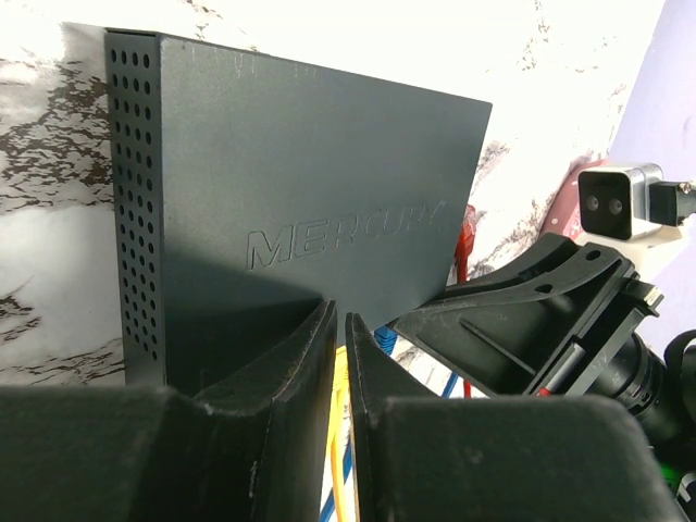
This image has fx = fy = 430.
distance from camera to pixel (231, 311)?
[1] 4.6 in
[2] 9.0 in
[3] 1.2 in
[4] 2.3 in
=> [1]
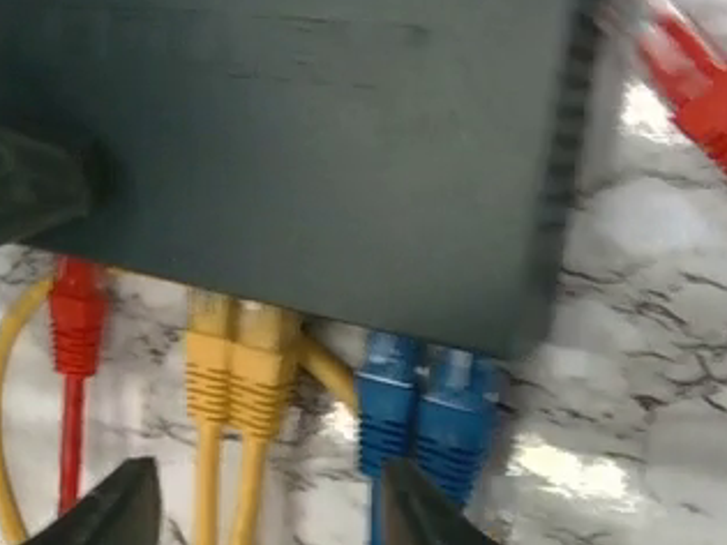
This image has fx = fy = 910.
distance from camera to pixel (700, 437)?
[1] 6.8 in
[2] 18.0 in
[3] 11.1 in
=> [1]
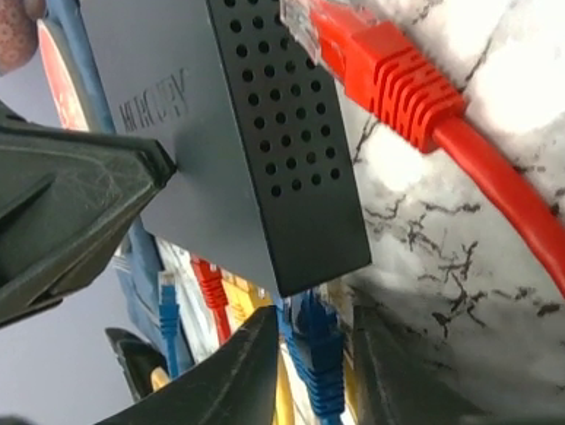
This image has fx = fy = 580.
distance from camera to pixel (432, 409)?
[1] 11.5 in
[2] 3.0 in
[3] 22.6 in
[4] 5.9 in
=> [2]
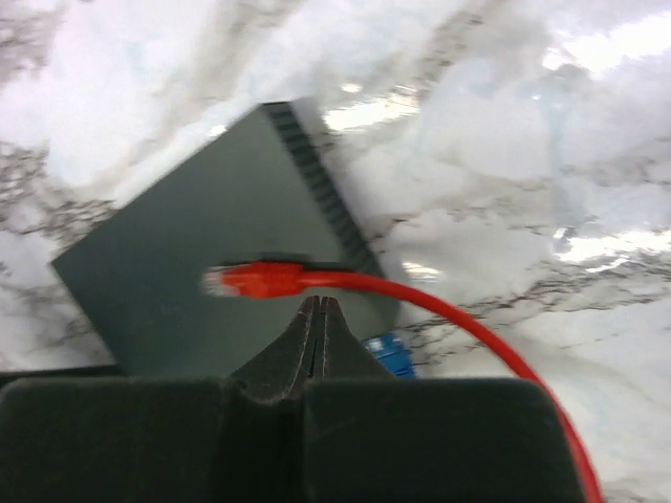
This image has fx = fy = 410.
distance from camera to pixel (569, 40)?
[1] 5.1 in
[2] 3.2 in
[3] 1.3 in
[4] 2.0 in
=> [1]
